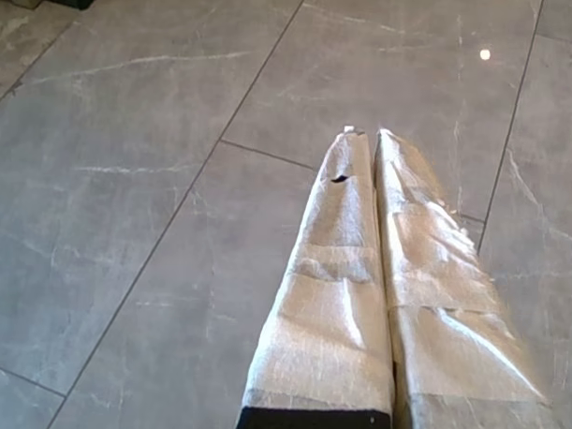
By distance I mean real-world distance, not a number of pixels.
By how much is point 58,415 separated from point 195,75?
0.548 m

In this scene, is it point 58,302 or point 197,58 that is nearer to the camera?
point 58,302

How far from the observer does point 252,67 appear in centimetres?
100.3

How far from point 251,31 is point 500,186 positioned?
19.69 inches

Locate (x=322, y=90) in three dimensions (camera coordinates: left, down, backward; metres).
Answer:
(-0.058, -0.200, -0.971)

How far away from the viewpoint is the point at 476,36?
102.3 centimetres

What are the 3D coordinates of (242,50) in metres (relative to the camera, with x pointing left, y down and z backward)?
(0.076, -0.279, -1.026)

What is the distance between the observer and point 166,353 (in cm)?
75.5

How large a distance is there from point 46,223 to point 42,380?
0.222 metres

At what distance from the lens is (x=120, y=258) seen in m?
0.826

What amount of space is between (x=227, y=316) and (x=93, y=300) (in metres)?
0.175

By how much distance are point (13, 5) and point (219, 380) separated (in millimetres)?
806

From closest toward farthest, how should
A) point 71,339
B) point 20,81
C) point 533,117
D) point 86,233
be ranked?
1. point 71,339
2. point 86,233
3. point 533,117
4. point 20,81

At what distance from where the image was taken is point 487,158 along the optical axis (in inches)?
34.85

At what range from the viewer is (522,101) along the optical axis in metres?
0.941

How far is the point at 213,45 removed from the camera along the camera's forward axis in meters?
1.037

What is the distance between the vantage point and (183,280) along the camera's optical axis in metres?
0.805

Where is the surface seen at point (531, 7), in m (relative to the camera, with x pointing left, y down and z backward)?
(-0.441, -0.373, -1.058)

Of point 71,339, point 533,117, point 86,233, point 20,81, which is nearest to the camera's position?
point 71,339

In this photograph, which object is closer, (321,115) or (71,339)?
(71,339)

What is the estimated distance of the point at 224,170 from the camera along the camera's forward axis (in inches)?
35.28

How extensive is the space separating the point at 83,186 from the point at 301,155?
0.319 m

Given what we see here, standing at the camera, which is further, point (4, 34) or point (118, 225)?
point (4, 34)
